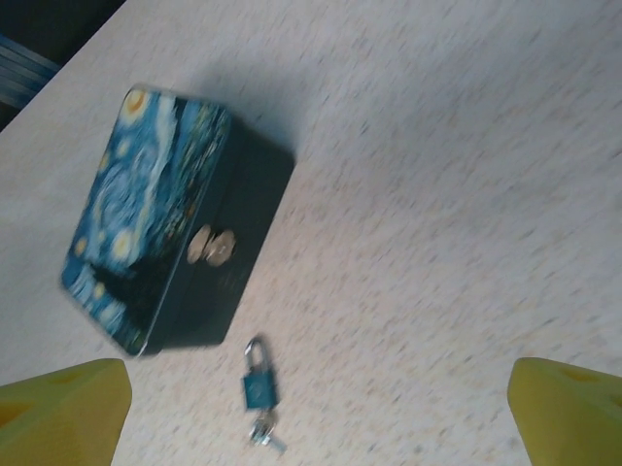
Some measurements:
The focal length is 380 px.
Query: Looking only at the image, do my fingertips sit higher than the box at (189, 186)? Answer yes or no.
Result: no
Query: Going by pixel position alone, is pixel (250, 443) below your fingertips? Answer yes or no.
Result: yes
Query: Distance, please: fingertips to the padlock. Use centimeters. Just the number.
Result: 19.4
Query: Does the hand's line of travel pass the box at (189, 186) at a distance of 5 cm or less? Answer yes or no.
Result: no
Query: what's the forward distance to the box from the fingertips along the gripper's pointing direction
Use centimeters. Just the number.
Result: 16.1
